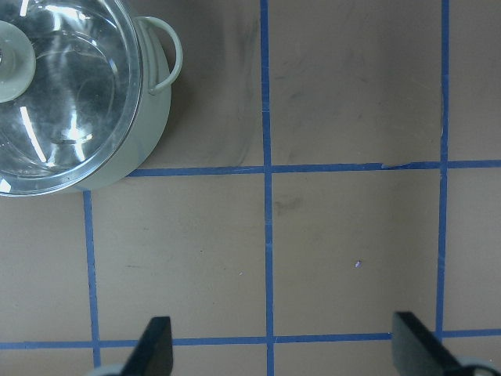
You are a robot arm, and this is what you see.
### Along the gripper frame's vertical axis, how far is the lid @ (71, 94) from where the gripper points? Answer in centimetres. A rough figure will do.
14 centimetres up

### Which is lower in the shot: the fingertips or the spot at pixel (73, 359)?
The spot at pixel (73, 359)

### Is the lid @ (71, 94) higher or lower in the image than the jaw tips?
Higher

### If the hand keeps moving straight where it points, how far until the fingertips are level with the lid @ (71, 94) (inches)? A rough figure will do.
Approx. 10 inches

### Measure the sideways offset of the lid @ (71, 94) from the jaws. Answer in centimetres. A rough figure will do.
22 centimetres left

